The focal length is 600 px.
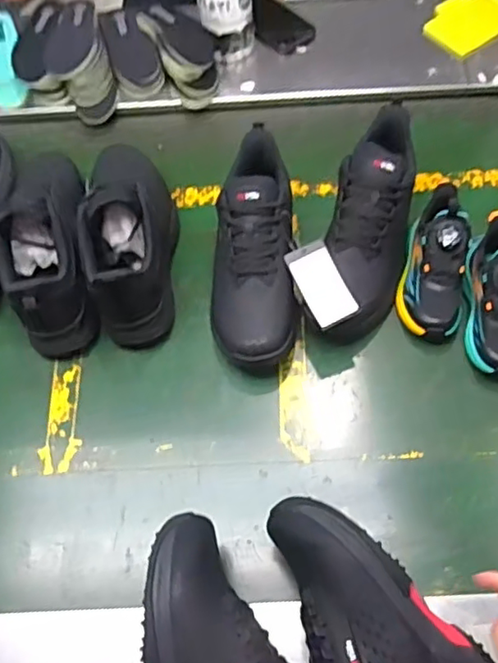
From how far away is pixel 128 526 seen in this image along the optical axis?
696 millimetres

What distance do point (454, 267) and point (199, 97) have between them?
52.0 cm

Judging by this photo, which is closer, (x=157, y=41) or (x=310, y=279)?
(x=310, y=279)

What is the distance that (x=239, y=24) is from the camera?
41.81 inches

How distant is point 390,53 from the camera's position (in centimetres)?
112.2

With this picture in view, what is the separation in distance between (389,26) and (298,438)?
786 mm

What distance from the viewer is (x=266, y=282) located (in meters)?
0.774

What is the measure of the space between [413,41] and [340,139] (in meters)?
0.227

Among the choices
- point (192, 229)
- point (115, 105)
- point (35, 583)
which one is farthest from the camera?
point (115, 105)

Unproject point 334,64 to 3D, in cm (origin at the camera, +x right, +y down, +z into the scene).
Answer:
(15.0, -44.0, 112.7)

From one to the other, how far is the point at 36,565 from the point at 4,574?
3.9 centimetres

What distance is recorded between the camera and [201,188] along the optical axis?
98.1 cm

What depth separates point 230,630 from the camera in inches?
20.18

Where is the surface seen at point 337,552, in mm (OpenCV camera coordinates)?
(85, 212, 537)

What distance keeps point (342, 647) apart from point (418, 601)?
3.19 inches

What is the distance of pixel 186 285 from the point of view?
89.7cm

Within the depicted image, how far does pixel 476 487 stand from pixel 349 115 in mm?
649

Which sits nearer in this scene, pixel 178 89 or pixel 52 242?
pixel 52 242

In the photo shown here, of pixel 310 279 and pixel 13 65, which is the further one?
pixel 13 65

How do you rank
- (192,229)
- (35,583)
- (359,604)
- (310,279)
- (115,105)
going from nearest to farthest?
(359,604) < (35,583) < (310,279) < (192,229) < (115,105)

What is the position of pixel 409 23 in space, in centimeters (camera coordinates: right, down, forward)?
(28.1, -51.3, 114.1)

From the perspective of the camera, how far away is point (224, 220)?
2.616ft

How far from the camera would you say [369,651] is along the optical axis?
486 mm
